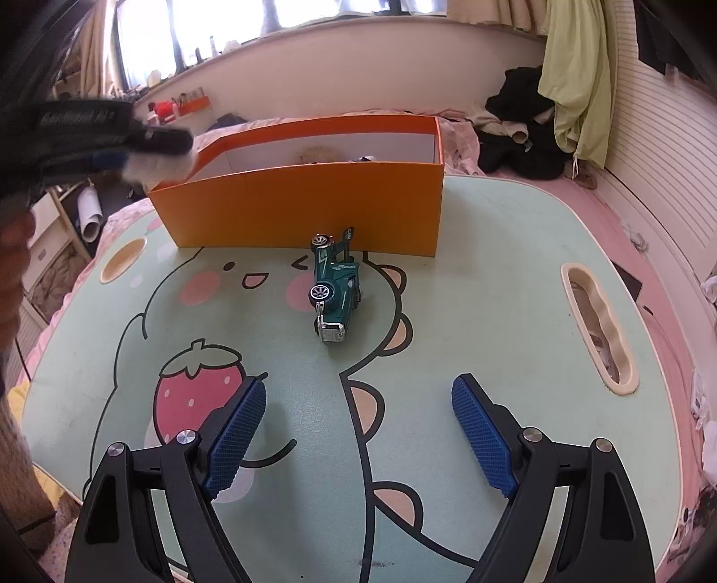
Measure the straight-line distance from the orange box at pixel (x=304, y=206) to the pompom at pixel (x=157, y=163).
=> ~10.3 centimeters
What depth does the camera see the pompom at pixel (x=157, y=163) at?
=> ~11.8 centimeters
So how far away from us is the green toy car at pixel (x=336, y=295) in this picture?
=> ~13.0 centimeters
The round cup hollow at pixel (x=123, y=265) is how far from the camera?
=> ~23.6 centimeters
